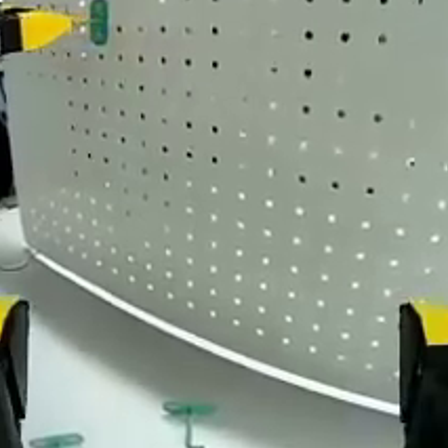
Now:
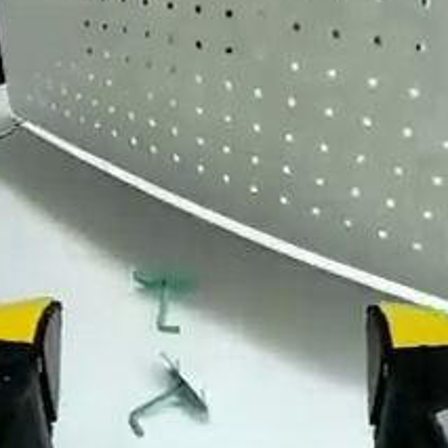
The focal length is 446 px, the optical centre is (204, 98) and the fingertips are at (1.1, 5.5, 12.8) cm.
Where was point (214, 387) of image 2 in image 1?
out of view
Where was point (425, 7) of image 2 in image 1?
[410, 127]
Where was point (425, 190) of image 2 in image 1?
[417, 278]
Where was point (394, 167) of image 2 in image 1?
[389, 260]
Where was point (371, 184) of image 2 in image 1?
[369, 277]
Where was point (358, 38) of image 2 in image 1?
[353, 156]
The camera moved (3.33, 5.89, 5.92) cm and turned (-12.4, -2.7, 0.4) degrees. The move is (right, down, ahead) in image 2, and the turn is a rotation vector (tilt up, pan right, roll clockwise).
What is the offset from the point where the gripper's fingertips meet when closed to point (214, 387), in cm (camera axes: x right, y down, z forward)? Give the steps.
In image 1: out of view, so can't triangulate
Depth by eye ≈ 21.9 cm
Right of the camera ≈ 0.5 cm
Down from the camera ≈ 16.7 cm
From the fingertips = (right, down, depth) - fingertips = (0.5, 16.7, 21.9) - (1.1, 5.5, 12.8) = (-0.6, 11.2, 9.1) cm
Between the fingers? no
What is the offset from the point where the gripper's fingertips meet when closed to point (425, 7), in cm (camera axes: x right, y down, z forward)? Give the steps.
In image 1: (410, 127)
Lens distortion: too large to triangulate
Depth by eye ≈ 21.2 cm
Right of the camera ≈ 11.7 cm
Down from the camera ≈ -4.8 cm
From the fingertips = (right, down, depth) - fingertips = (11.7, -4.8, 21.2) - (1.1, 5.5, 12.8) = (10.6, -10.3, 8.4) cm
Between the fingers? no
